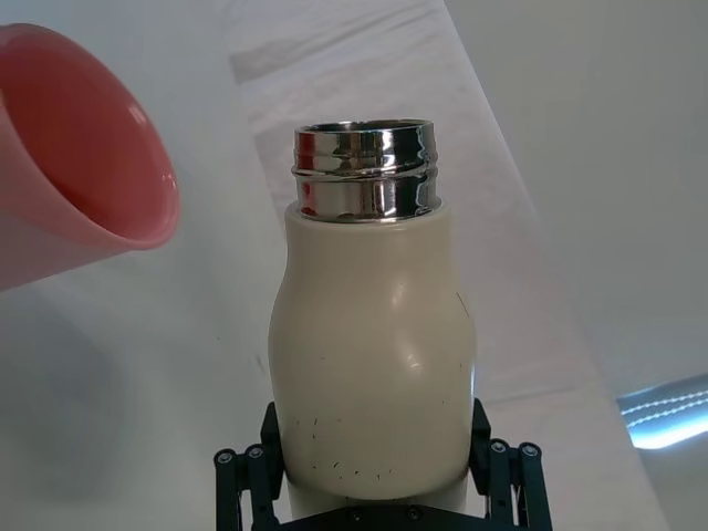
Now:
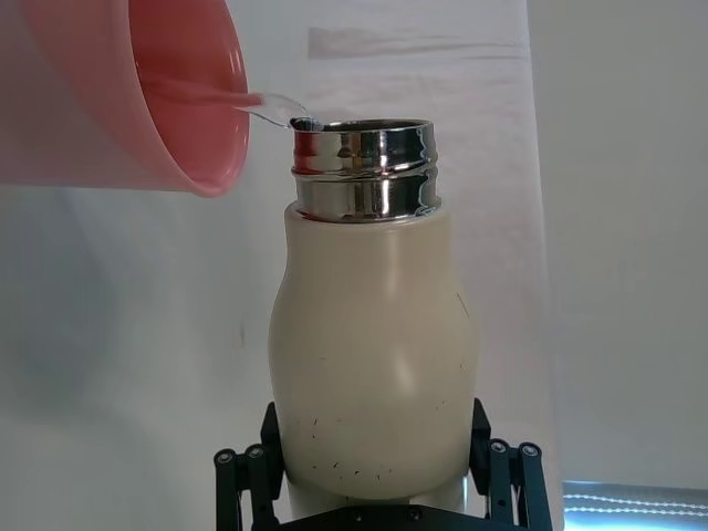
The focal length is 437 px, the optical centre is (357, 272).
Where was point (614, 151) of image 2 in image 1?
[558, 67]
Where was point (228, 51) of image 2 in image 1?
[130, 110]
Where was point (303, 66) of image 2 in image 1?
[235, 94]
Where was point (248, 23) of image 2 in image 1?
[164, 73]
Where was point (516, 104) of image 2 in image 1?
[448, 57]
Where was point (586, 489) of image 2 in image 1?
[645, 397]
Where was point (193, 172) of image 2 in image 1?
[135, 231]
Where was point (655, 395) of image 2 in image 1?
[680, 285]
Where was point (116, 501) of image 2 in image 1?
out of view
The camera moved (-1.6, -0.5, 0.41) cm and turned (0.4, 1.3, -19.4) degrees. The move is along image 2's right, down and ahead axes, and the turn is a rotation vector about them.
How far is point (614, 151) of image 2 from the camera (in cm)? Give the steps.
Same point in image 1: (558, 67)
Lens distortion: small
Corrected for the turn = (558, 67) rotated by (-0.4, -1.3, 19.4) degrees = (601, 149)
Disparity in x = 601 - 614 = -13 px
Pixels from centre = 601 - 357 = 244 px
Depth = (focal length * move right - pixels from centre * move ahead) / disparity = (437 * (-1.6) - 244 * 0.41) / (-13) = (-699.2 - 100.04) / (-13) = -799.24 / (-13) = 61.5 cm
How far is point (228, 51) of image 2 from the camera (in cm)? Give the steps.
Same point in image 1: (130, 110)
Lens distortion: small
Corrected for the turn = (130, 110) rotated by (-0.4, -1.3, 19.4) degrees = (185, 43)
Disparity in x = 185 - 228 = -43 px
Pixels from centre = 185 - 357 = -172 px
Depth = (focal length * move right - pixels from centre * move ahead) / disparity = (437 * (-1.6) - (-172) * 0.41) / (-43) = (-699.2 - (-70.52)) / (-43) = -628.68 / (-43) = 14.6 cm
